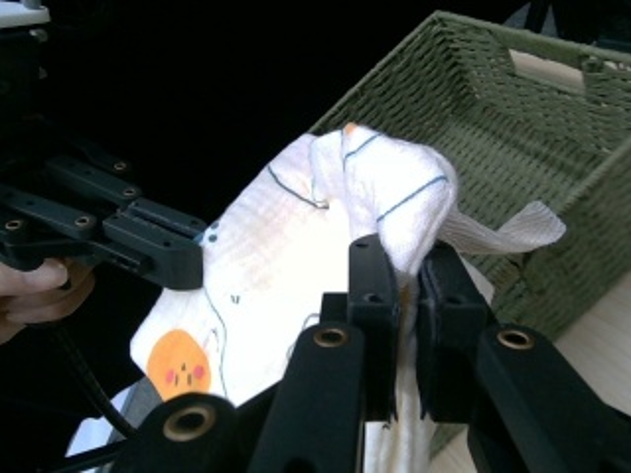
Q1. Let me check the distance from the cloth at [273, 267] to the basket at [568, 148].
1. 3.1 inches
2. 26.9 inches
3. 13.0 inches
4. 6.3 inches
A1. 3

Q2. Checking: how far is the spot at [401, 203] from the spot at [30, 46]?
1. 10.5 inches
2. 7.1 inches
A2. 2

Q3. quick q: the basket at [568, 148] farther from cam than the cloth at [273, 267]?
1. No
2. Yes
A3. 2

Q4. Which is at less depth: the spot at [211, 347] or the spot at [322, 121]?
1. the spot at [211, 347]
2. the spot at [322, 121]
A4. 1

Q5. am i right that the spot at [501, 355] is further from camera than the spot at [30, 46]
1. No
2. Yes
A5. 1

